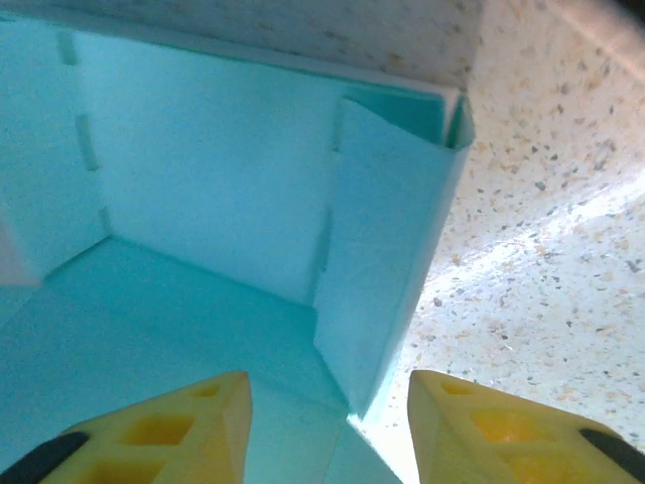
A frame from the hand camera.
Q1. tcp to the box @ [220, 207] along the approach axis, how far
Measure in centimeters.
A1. 8.5 cm.

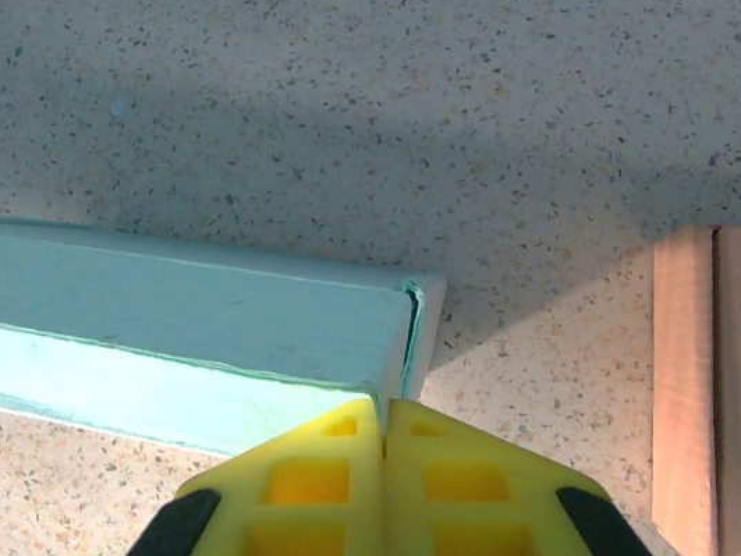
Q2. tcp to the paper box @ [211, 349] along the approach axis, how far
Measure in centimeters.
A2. 1.2 cm.

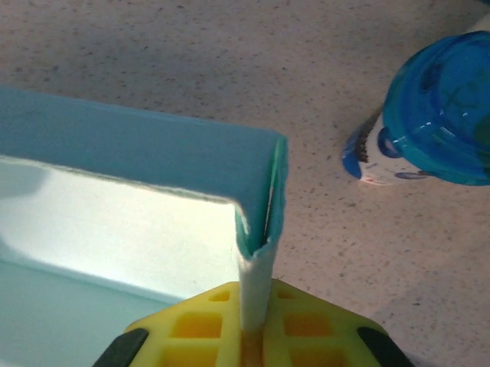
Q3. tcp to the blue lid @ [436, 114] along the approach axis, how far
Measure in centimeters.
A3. 10.4 cm.

